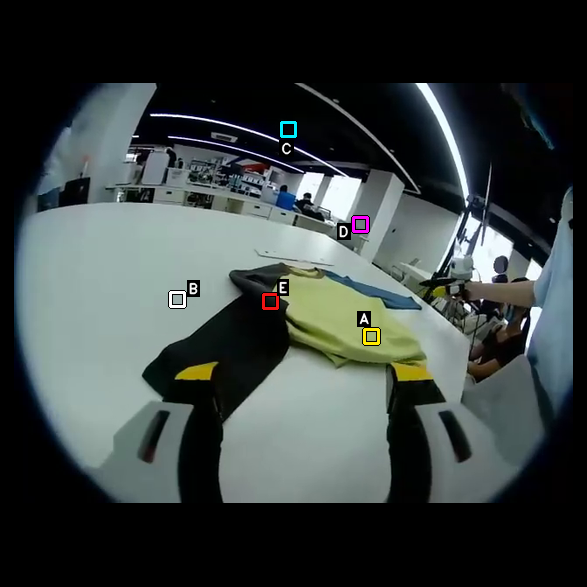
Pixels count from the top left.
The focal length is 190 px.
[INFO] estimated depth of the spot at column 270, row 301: 23.5 cm
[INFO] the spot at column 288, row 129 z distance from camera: 325.9 cm
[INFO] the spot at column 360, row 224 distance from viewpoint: 425.6 cm
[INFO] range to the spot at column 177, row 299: 22.0 cm
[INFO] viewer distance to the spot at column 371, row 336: 29.5 cm
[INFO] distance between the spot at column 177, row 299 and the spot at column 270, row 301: 13.7 cm
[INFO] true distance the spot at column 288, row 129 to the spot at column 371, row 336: 495.0 cm
